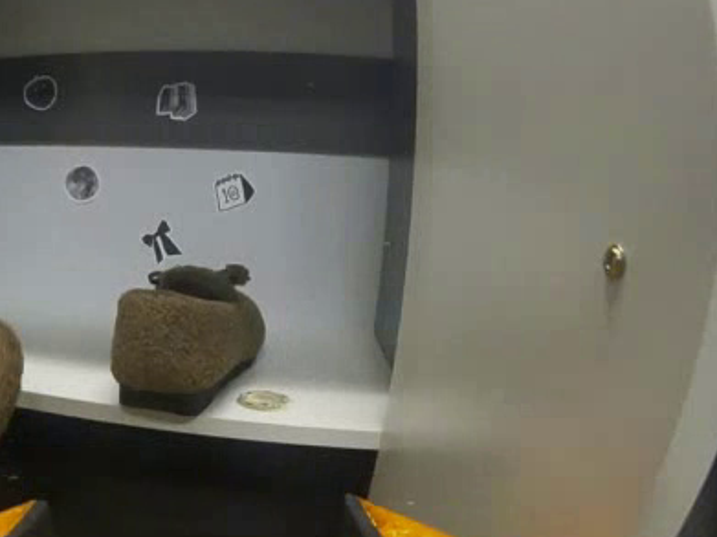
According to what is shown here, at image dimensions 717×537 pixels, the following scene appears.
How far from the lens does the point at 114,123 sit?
1.911 ft

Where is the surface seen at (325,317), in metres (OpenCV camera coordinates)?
(-0.035, 0.061, 0.639)

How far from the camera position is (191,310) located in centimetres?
34.5

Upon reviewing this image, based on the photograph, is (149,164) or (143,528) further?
(149,164)

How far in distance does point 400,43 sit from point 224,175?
0.24m

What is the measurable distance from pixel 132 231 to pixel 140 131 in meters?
0.13

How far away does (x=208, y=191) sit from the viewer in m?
0.60

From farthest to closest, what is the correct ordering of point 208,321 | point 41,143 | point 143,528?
point 41,143 → point 143,528 → point 208,321

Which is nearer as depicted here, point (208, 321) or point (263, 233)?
point (208, 321)

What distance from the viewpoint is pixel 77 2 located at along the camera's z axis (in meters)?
0.55

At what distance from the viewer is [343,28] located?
0.59 m

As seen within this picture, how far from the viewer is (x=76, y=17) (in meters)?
0.56

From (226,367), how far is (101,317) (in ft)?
1.02

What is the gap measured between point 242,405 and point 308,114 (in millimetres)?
362

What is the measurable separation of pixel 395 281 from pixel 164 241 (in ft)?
0.85

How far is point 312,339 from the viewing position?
587mm

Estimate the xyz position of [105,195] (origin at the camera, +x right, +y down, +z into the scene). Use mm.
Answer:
(-274, -93, 594)

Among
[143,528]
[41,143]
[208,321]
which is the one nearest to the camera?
[208,321]

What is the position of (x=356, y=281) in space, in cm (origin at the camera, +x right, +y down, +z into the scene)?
(-0.1, 1.6, 63.5)

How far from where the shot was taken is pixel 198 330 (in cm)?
35.0

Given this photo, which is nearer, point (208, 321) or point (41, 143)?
point (208, 321)

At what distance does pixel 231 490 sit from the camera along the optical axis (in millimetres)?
559

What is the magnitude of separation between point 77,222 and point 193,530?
0.40 metres
